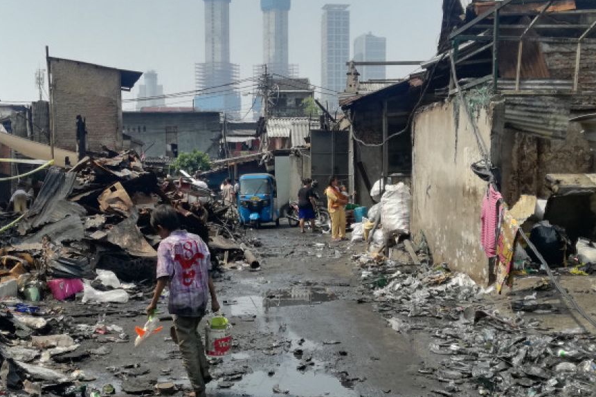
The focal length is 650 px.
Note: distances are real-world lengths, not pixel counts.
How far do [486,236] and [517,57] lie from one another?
3.59 metres

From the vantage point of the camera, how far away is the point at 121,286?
10132 mm

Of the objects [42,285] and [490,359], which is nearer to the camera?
[490,359]

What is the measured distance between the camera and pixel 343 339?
7.34m

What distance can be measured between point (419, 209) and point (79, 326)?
24.9 ft

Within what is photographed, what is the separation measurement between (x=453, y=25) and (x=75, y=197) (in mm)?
11925

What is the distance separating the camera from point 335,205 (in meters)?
18.1

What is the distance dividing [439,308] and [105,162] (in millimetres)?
8141

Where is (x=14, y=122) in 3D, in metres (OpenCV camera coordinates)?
(-12.72, -3.44, 28.53)

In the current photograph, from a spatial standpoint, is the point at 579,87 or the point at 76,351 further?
the point at 579,87

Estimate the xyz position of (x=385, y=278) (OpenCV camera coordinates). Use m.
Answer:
(1.48, 1.36, 11.12)

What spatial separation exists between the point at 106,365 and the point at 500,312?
4546mm

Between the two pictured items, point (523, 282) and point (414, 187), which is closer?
point (523, 282)

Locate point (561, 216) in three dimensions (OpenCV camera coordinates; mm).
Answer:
(3647, 256, 9198)

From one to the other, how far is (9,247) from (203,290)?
22.3ft

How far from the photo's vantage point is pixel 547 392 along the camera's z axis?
15.5 ft

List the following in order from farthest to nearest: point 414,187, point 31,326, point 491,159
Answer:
point 414,187 → point 491,159 → point 31,326

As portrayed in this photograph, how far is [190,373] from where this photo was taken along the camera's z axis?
5176mm

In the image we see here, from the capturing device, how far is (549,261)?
345 inches

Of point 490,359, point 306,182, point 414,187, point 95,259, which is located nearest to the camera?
point 490,359

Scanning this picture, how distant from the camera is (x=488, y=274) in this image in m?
8.81

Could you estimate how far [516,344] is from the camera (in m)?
6.22

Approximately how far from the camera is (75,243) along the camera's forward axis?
10.8 meters
